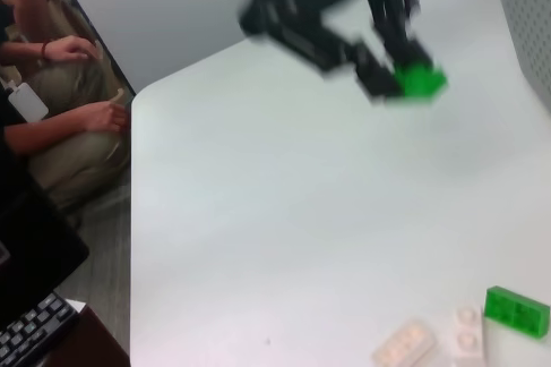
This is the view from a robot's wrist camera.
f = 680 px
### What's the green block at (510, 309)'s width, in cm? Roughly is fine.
2

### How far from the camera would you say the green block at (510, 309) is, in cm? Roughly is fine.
36

